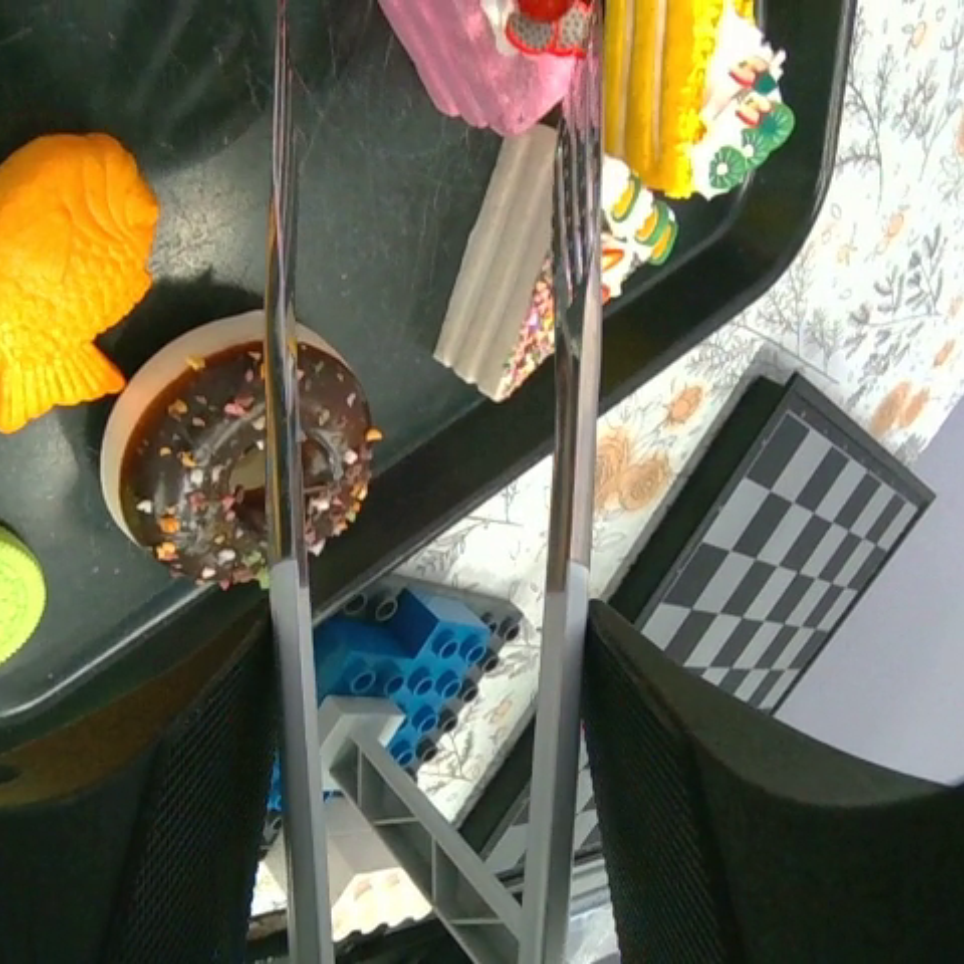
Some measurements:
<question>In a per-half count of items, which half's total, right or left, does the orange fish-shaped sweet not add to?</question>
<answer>right</answer>
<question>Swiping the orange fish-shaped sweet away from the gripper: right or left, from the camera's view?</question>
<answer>left</answer>
